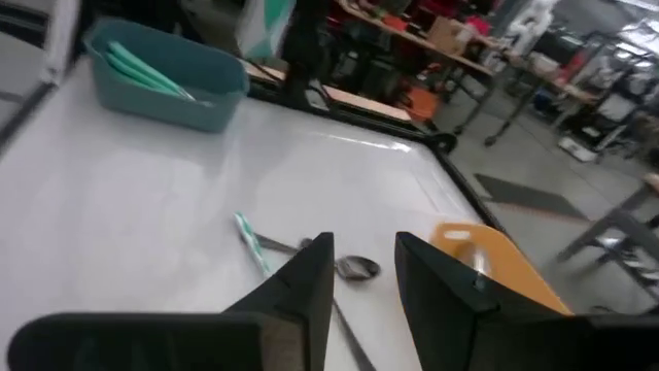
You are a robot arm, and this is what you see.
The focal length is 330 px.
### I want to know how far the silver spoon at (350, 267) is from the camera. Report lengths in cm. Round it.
40 cm

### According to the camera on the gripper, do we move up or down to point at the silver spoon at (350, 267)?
down

